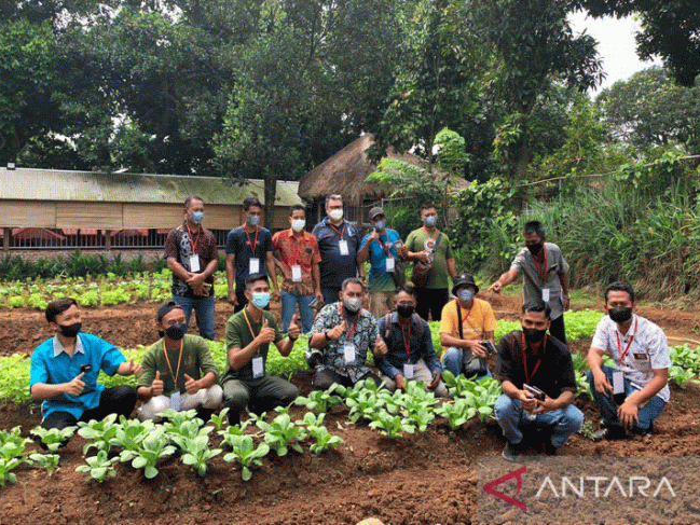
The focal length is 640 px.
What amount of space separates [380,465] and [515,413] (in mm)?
1057

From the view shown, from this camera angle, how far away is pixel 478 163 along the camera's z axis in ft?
70.4

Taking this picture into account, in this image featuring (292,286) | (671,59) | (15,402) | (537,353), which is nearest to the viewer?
(537,353)

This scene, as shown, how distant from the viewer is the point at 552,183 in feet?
47.9

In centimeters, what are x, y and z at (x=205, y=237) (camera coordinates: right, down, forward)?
(-169, -29, 755)

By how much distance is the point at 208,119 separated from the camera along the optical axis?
21882 millimetres

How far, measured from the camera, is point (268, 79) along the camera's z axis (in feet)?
64.0

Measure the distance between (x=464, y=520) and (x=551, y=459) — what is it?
1225 mm

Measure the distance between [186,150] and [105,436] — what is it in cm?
2172

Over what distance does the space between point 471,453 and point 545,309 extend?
48.0 inches

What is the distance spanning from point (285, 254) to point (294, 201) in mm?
16654

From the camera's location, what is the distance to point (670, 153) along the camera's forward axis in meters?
11.6

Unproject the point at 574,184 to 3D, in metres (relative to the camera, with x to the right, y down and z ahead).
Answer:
(4.85, -1.68, 13.86)

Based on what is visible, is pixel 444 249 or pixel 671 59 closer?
pixel 444 249

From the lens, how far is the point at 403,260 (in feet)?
26.7

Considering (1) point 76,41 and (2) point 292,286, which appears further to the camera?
(1) point 76,41

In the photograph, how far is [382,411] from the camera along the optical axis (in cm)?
479

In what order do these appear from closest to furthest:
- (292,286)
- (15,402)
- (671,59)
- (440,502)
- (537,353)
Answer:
(440,502), (537,353), (15,402), (292,286), (671,59)

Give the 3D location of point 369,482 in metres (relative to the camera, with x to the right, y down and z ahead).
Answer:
(0.13, 1.48, 4.33)

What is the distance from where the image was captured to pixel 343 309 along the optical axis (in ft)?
19.9

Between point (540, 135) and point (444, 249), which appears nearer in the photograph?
point (444, 249)

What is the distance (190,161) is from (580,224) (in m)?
17.2

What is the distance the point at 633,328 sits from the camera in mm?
5155
